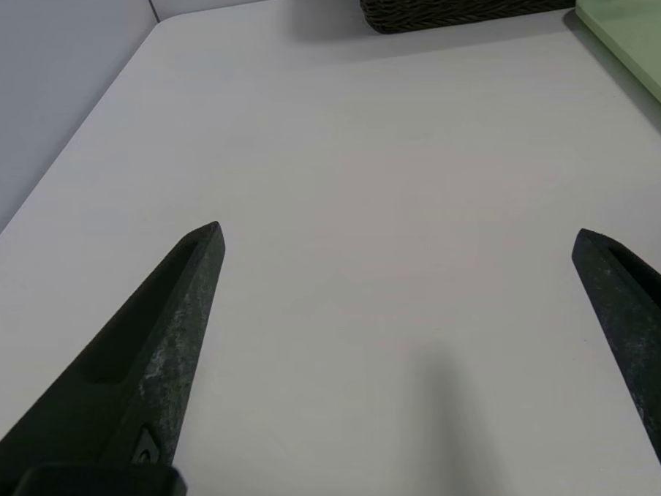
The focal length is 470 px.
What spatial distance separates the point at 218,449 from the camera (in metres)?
0.18

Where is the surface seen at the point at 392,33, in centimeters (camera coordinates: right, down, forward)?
(5.8, -19.8, 43.3)

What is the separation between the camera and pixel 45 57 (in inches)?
15.13

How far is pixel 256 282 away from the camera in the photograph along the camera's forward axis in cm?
24.0

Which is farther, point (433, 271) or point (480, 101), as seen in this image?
point (480, 101)

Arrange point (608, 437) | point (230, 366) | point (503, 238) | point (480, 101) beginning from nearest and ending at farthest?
point (608, 437) → point (230, 366) → point (503, 238) → point (480, 101)

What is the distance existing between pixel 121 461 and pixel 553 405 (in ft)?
0.50

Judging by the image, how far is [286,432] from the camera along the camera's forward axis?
18.1 cm

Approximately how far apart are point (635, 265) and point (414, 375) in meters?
0.11

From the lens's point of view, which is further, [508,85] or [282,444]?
[508,85]

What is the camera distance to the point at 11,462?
0.209 feet

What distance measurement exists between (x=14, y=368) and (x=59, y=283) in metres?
0.05

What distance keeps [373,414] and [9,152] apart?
0.31 m

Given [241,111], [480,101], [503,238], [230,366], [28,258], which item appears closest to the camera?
[230,366]

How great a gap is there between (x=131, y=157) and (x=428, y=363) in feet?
0.89

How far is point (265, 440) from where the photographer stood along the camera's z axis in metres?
0.18

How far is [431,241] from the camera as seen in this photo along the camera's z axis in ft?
0.78

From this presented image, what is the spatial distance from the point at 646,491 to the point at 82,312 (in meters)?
0.26

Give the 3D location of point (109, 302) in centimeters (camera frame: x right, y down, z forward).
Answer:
(-11.3, 2.8, 25.0)

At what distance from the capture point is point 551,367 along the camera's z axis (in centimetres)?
17.7

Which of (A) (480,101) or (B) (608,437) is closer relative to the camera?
(B) (608,437)

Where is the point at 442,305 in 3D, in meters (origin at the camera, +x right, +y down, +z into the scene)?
(0.051, 0.026, 0.209)

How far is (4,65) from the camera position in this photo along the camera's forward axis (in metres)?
0.34
